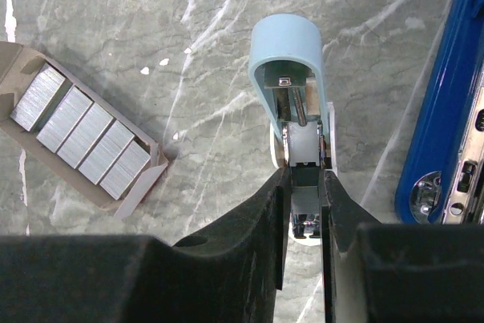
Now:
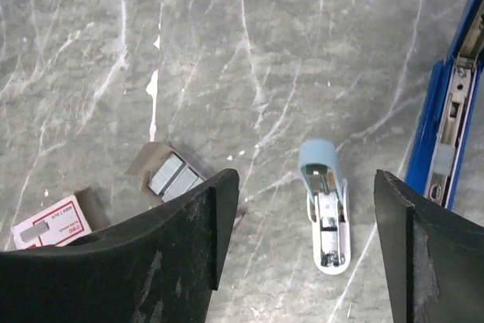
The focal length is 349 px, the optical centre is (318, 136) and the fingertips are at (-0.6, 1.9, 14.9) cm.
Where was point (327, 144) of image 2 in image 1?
[303, 21]
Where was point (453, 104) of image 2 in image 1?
out of view
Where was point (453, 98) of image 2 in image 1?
out of view
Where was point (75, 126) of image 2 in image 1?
out of view
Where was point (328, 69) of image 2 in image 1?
out of view
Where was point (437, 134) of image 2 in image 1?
out of view
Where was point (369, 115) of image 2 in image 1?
out of view
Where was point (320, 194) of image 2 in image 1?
[291, 125]
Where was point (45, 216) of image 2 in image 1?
out of view
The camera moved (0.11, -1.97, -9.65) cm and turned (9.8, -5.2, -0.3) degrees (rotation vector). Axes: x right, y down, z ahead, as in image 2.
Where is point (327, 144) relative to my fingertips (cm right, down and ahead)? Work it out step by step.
Match in image 1: (303, 21)
Lens distortion: small
Corrected for the turn = (303, 21) rotated by (-9.8, 5.2, 0.3) degrees = (335, 84)
Shift in y = 84 − 144 = -60 px
Pixels from centre = 84 − 136 = -52 px
Depth = (focal length × move down − pixels from centre × move ahead) / shift = (349 × (-1.97) − (-52) × (-9.65)) / (-60) = (-687.53 − 501.8) / (-60) = -1189.33 / (-60) = 19.8 cm
Right of the camera = (x − centre x) × depth / focal length = (327 − 318) × 19.8 / 349 = 0.5 cm
Down from the camera = (y − centre y) × depth / focal length = (144 − 136) × 19.8 / 349 = 0.5 cm
From the fingertips = (right, down, depth) − fingertips = (0.5, 0.5, 19.8) − (-0.6, 1.9, 14.9) = (1.1, -1.4, 4.9) cm
Between the fingers? no
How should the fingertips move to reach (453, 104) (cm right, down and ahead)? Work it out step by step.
Match in image 1: out of view, so can't triangulate
Depth ≈ 22.8 cm
Right of the camera = (x − centre x) × depth / focal length = (453 − 318) × 22.8 / 349 = 8.8 cm
Down from the camera = (y − centre y) × depth / focal length = (104 − 136) × 22.8 / 349 = -2.1 cm
From the fingertips = (right, down, depth) − fingertips = (8.8, -2.1, 22.8) − (-0.6, 1.9, 14.9) = (9.4, -4.0, 7.9) cm
Between the fingers? no
